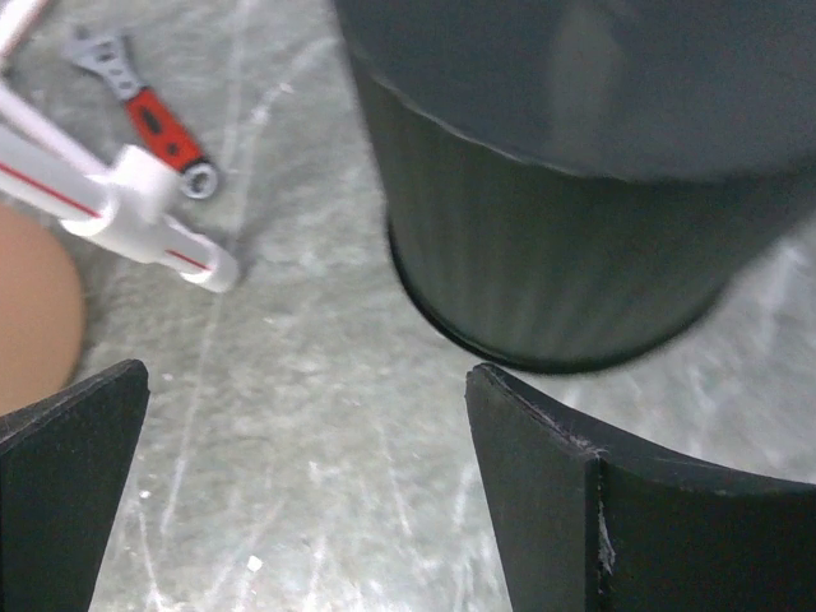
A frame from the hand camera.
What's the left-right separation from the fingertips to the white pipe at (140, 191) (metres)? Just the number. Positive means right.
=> -0.096
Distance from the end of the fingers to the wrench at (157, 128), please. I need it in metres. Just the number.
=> 0.404
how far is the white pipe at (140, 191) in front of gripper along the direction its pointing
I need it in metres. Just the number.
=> 0.157
